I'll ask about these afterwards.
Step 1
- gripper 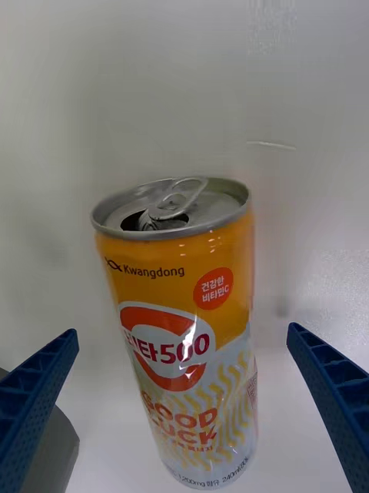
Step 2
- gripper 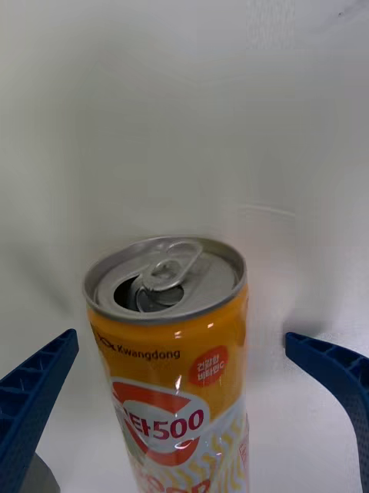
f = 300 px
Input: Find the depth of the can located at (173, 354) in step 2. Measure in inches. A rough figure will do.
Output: 3
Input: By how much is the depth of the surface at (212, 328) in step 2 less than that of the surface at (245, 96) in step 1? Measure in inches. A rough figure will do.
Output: 1
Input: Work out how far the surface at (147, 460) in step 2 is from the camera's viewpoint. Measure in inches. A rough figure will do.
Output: 4
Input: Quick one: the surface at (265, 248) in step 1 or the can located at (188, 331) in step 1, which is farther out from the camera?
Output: surface at (265, 248) in step 1
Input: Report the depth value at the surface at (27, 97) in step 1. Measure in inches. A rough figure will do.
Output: 5
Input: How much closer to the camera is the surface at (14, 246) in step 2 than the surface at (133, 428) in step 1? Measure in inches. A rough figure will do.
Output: 3
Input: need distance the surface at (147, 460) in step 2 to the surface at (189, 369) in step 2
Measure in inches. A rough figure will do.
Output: 2
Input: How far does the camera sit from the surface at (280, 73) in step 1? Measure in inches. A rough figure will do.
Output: 4
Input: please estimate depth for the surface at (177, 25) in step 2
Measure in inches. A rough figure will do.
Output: 4
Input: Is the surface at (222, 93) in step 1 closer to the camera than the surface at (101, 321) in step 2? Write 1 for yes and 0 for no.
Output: 0
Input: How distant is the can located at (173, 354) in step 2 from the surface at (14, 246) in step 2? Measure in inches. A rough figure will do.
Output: 4
